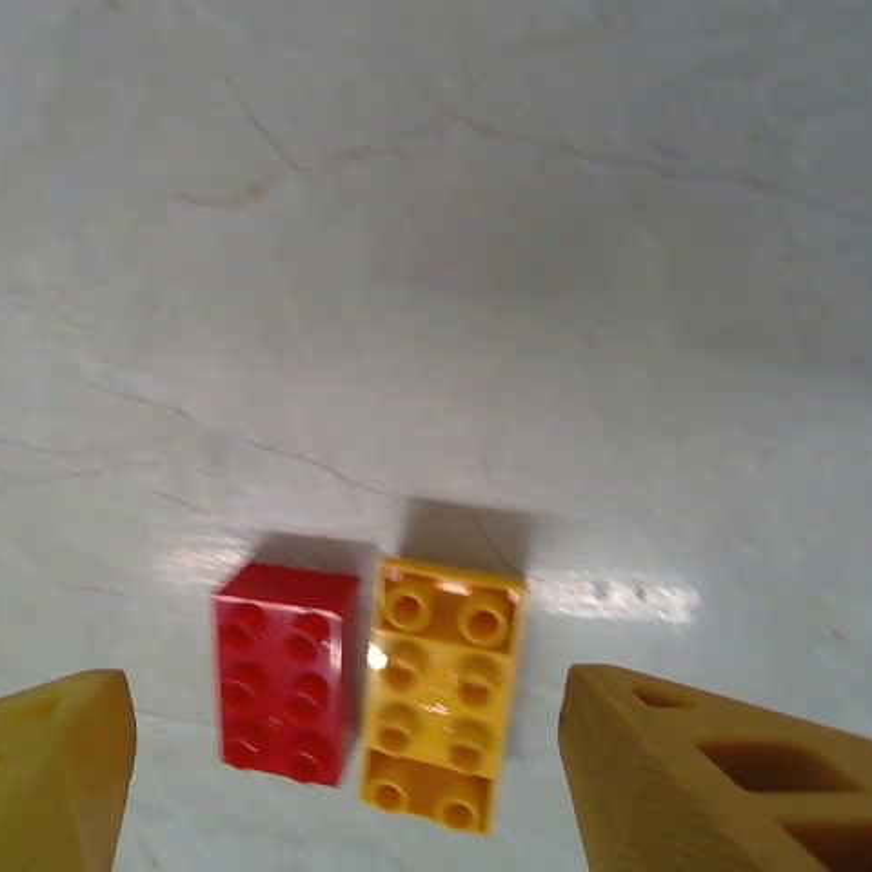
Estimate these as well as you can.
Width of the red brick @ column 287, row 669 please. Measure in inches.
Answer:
1.3in
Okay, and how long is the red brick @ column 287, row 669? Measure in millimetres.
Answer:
51mm
